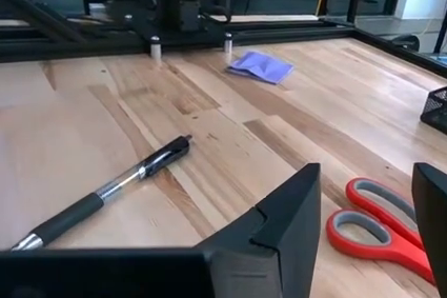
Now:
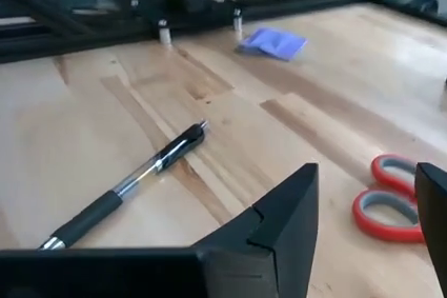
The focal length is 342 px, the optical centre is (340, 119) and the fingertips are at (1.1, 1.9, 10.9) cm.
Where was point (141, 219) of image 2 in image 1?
[122, 223]
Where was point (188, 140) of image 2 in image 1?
[173, 151]
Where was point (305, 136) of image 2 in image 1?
[286, 156]
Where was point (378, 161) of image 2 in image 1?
[352, 184]
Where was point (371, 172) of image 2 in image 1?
[346, 193]
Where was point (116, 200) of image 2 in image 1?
[97, 203]
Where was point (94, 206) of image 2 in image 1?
[75, 207]
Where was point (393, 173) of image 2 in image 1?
[366, 195]
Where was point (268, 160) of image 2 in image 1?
[250, 177]
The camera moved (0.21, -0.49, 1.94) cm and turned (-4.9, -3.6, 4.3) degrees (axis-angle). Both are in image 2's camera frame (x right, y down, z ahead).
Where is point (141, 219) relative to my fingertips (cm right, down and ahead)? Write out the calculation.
Same point in image 1: (122, 223)
Lens distortion: small
With the camera's turn undone = (122, 223) rotated by (4.9, 3.6, -4.3) degrees = (162, 203)
Parallax in x = 162 − 141 = 21 px
Pixels from centre = 162 − 340 = -178 px
Depth = (focal length × move right − pixels from centre × move ahead) ÷ parallax = (342 × 0.21 − (-178) × 1.94) ÷ 21 = (71.82 − (-345.32)) ÷ 21 = 417.14 ÷ 21 = 19.9 cm
Right of the camera = (x − centre x) × depth ÷ focal length = (141 − 340) × 19.9 ÷ 342 = -11.6 cm
Down from the camera = (y − centre y) × depth ÷ focal length = (219 − 119) × 19.9 ÷ 342 = 5.8 cm
Offset = (right, down, depth) − fingertips = (-11.6, 5.8, 19.9) − (1.1, 1.9, 10.9) = (-12.7, 3.9, 9.0) cm
Between the fingers? no
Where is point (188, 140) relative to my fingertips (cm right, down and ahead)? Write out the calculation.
Same point in image 1: (173, 151)
Lens distortion: small
With the camera's turn undone = (173, 151) rotated by (4.9, 3.6, -4.3) degrees = (201, 132)
Parallax in x = 201 − 188 = 13 px
Pixels from centre = 201 − 340 = -139 px
Depth = (focal length × move right − pixels from centre × move ahead) ÷ parallax = (342 × 0.21 − (-139) × 1.94) ÷ 13 = (71.82 − (-269.66)) ÷ 13 = 341.48 ÷ 13 = 26.3 cm
Right of the camera = (x − centre x) × depth ÷ focal length = (188 − 340) × 26.3 ÷ 342 = -11.7 cm
Down from the camera = (y − centre y) × depth ÷ focal length = (140 − 119) × 26.3 ÷ 342 = 1.6 cm
Offset = (right, down, depth) − fingertips = (-11.7, 1.6, 26.3) − (1.1, 1.9, 10.9) = (-12.8, -0.3, 15.4) cm
Between the fingers? no
